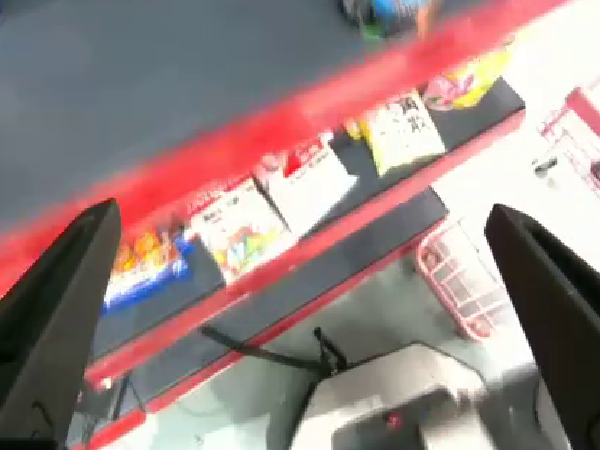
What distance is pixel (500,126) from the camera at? 32.9 inches.
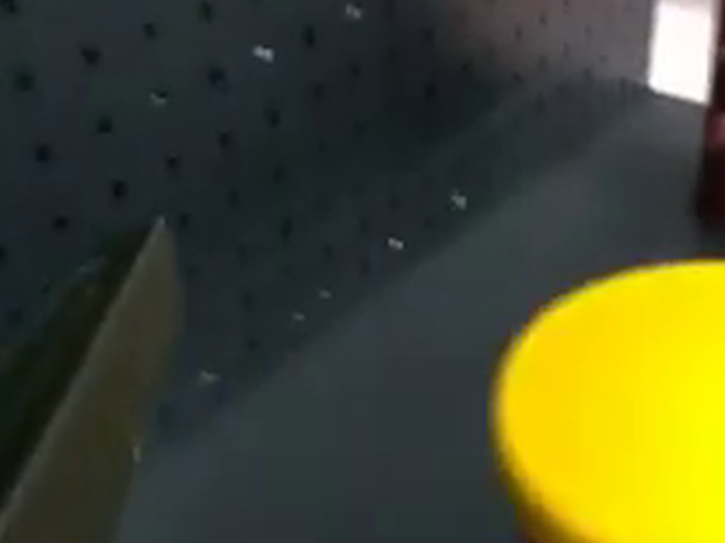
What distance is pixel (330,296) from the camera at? 20.5 inches.
